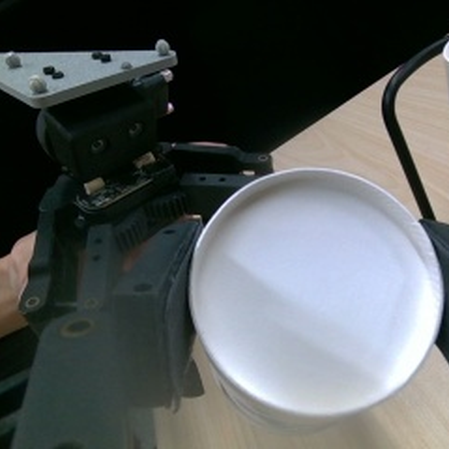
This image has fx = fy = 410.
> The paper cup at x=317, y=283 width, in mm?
roughly 51 mm
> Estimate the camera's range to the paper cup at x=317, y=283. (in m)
0.084 m from the camera.
